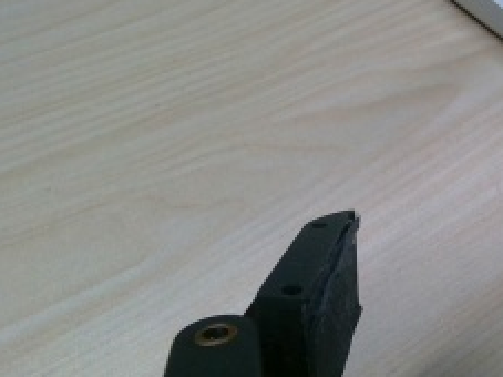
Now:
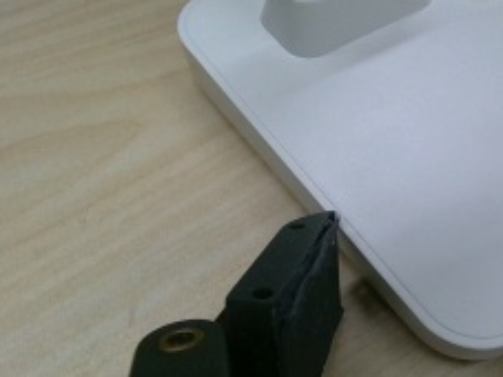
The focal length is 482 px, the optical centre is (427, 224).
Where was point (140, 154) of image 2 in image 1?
[466, 103]
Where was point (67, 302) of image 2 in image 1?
[459, 181]
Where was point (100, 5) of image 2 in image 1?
[401, 16]
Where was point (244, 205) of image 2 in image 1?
out of view
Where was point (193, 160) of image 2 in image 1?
[500, 107]
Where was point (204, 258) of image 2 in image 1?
out of view
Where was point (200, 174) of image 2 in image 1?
out of view
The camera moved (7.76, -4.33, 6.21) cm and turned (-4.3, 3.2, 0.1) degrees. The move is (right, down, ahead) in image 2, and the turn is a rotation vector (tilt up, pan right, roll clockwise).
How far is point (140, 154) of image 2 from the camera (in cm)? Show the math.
Same point in image 1: (466, 103)
Lens distortion: small
With the camera's turn undone = (466, 103) rotated by (4.3, -3.2, -0.1) degrees = (439, 64)
Disparity in x = 439 - 140 = 299 px
Pixels from centre = 439 - 427 = 12 px
Depth = (focal length · move right - pixels from centre · move ahead) / disparity = (482 · 7.76 - 12 · 6.21) / 299 = (3740.32 - 74.52) / 299 = 3665.8 / 299 = 12.3 cm
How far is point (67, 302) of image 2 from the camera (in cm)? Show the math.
Same point in image 1: (459, 181)
Lens distortion: small
With the camera's turn undone = (459, 181) rotated by (4.3, -3.2, -0.1) degrees = (432, 144)
Disparity in x = 432 - 67 = 365 px
Pixels from centre = 432 - 427 = 5 px
Depth = (focal length · move right - pixels from centre · move ahead) / disparity = (482 · 7.76 - 5 · 6.21) / 365 = (3740.32 - 31.05) / 365 = 3709.27 / 365 = 10.2 cm
